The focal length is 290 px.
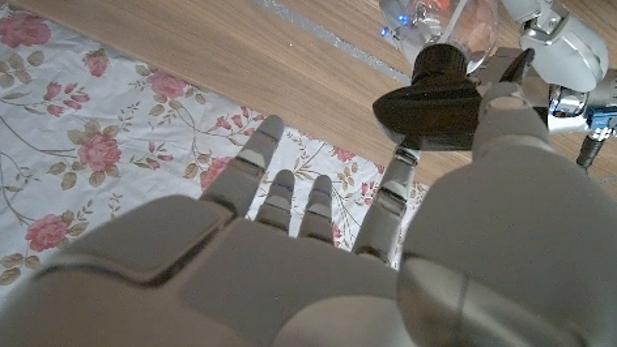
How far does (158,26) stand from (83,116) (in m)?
0.19

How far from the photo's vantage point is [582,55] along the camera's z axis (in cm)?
17.6

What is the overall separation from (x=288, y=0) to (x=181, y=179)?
33.9 centimetres

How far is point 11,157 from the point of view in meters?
0.49

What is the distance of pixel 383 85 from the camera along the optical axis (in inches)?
17.74

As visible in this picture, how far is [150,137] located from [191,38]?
0.601ft

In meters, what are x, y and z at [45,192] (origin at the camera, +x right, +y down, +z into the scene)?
(-0.386, 0.026, 0.490)

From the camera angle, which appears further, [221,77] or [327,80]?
[221,77]

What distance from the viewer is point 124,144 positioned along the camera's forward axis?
539 millimetres

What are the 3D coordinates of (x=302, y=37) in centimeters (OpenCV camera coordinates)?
(-0.6, -17.7, 41.0)

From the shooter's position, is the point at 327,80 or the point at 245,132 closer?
the point at 327,80

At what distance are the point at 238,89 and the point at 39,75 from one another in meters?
0.29

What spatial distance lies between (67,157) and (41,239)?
11.7 cm

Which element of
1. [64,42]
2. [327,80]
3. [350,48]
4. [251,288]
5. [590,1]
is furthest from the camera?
[64,42]

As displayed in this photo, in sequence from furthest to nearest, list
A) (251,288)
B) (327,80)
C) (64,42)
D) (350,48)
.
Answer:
(64,42) → (327,80) → (350,48) → (251,288)

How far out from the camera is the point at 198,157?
566 millimetres

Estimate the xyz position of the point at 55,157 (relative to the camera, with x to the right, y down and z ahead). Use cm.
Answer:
(-38.4, -2.3, 50.4)

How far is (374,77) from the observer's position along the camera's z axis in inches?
17.38

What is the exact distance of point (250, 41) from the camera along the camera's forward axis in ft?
1.46

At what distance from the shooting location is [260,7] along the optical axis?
0.39 meters

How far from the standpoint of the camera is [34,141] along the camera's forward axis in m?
0.50

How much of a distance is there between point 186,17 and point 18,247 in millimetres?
378

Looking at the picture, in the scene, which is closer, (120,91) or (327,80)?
(327,80)
